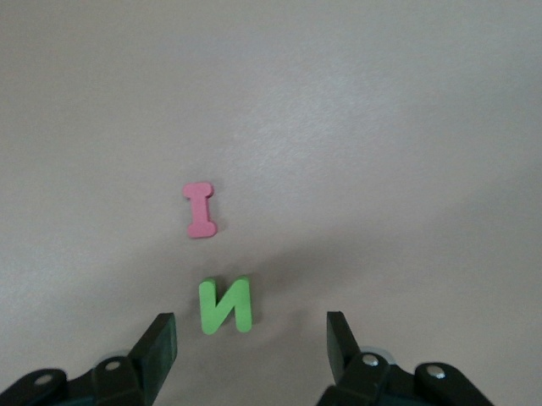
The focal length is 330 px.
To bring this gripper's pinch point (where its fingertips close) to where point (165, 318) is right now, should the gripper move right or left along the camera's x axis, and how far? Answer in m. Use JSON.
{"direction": "left", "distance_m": 0.037}

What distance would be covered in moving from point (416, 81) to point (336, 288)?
0.135 meters

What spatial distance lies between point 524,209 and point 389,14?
14.6 cm

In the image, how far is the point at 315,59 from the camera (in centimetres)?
19.7

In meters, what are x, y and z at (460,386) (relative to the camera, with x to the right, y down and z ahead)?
(0.055, 0.053, 0.094)

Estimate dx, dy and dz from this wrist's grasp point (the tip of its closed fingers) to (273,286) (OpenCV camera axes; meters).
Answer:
(0.011, -0.010, 0.036)

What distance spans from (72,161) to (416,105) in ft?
0.694

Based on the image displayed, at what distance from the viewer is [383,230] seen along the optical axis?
0.200 m

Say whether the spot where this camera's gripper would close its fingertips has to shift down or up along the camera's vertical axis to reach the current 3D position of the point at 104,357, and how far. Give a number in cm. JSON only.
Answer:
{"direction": "down", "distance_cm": 3.4}

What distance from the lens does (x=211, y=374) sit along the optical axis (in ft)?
0.658

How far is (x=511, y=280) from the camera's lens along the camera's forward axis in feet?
0.661

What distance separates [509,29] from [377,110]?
0.311 ft

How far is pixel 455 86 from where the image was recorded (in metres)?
0.199

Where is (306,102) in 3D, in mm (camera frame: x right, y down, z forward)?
(20, -61, 198)

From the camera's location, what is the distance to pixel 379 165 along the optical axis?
0.199 m

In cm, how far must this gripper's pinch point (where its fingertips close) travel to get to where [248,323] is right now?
3.2

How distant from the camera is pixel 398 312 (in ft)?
0.660

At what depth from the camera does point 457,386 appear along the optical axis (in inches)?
3.71

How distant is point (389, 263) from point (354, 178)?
0.187 ft

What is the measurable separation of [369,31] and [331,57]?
0.092ft

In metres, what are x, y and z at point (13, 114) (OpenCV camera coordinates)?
(-0.156, -0.054, 0.195)

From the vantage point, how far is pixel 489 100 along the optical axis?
199 millimetres
